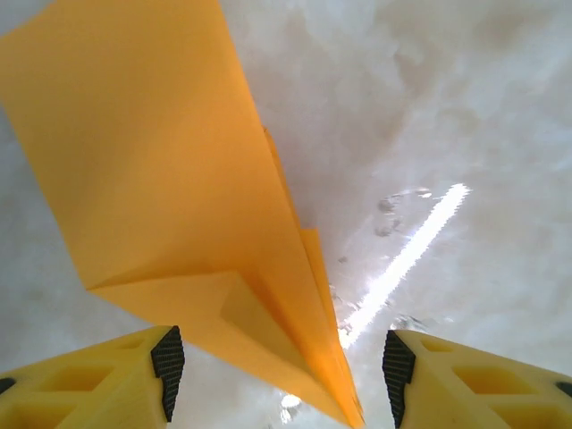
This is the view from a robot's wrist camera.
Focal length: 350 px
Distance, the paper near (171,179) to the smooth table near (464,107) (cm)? approx. 12.3 cm
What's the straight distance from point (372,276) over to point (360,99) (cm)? approx. 7.5 cm
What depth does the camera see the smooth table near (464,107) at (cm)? approx. 14.6 cm
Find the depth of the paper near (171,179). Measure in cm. approx. 13.4 cm
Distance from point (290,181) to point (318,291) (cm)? approx. 4.6 cm
